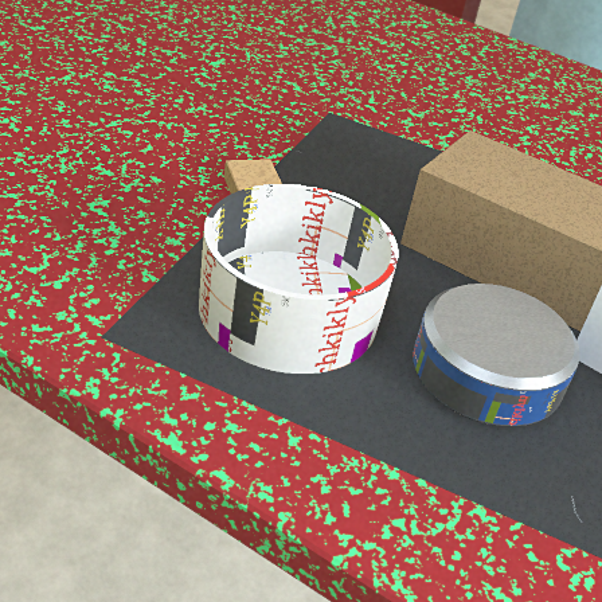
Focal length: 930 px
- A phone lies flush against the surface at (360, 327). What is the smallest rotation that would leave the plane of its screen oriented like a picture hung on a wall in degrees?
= 2
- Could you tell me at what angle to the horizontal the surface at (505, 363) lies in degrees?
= 0
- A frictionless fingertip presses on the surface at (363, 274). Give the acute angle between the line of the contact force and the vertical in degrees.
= 88
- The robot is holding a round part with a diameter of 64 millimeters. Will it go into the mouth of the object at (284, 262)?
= yes
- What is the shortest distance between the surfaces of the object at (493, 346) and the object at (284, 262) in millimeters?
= 22
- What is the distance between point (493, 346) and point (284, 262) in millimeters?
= 143
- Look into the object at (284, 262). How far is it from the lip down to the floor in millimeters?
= 46
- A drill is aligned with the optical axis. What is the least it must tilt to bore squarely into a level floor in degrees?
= 52
